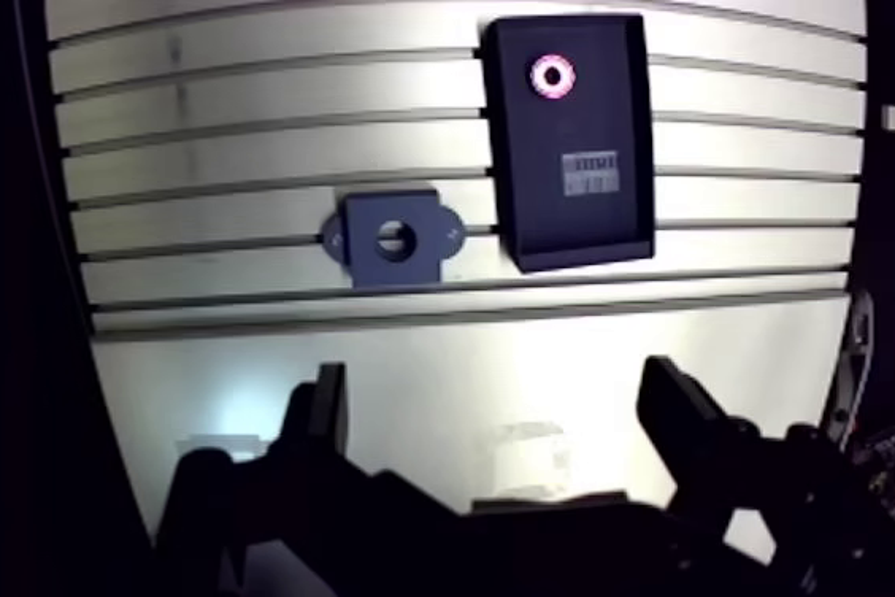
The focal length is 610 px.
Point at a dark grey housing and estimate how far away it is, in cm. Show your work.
Pixel: (362, 254)
Endpoints: (321, 242), (467, 234)
Size in pixels = √((467 − 321)² + (242 − 234)²) = 146 px
Actual size ≈ 12.2 cm
Depth = focal length × actual size / size in pixels = 610 × 12.2 / 146 = 51.0 cm
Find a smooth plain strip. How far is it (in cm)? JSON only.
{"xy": [511, 342], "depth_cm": 54.2}
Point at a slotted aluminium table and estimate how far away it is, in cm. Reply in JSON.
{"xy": [195, 161], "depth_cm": 48.8}
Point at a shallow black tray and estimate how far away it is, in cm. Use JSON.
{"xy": [578, 207], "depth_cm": 50.1}
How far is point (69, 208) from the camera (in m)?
0.500
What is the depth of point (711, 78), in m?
0.465
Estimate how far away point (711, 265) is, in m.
0.528
